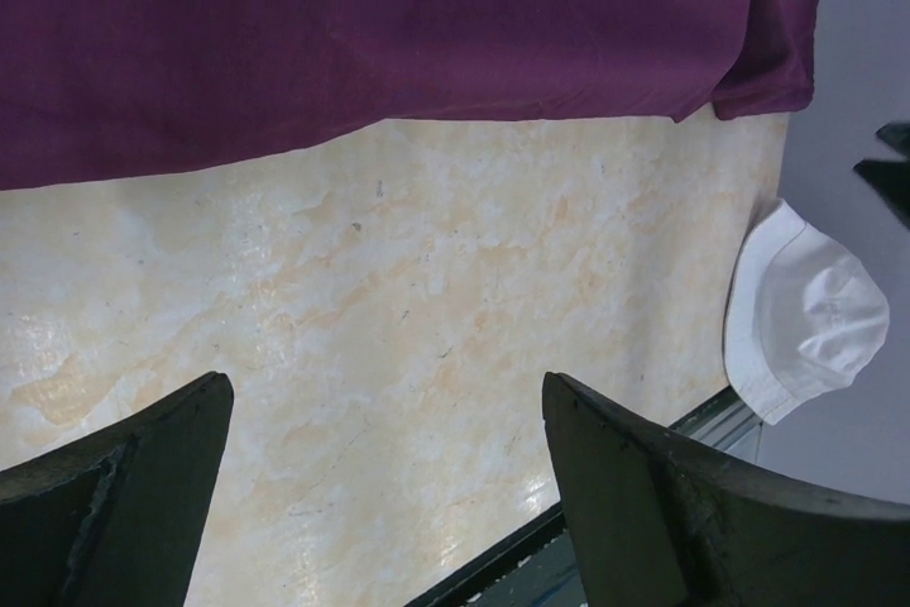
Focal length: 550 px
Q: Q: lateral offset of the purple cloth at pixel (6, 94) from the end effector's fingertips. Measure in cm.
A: left by 12.6
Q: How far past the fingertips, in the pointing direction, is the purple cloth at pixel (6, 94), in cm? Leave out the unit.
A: 8.8
